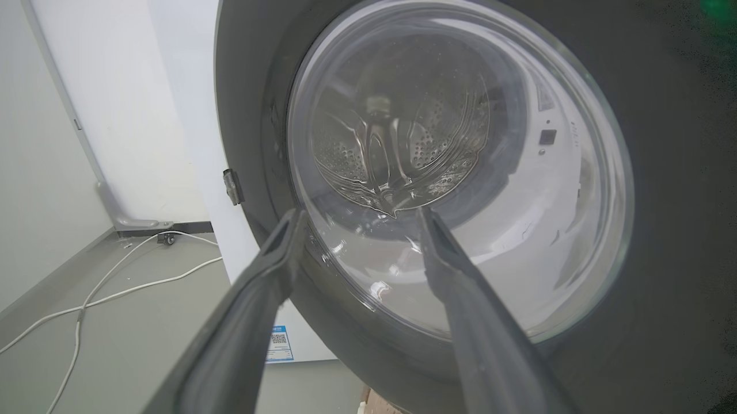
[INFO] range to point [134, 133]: 92 centimeters
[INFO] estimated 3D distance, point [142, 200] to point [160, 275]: 33 centimeters
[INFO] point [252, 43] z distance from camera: 29 centimeters
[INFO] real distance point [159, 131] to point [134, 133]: 9 centimeters
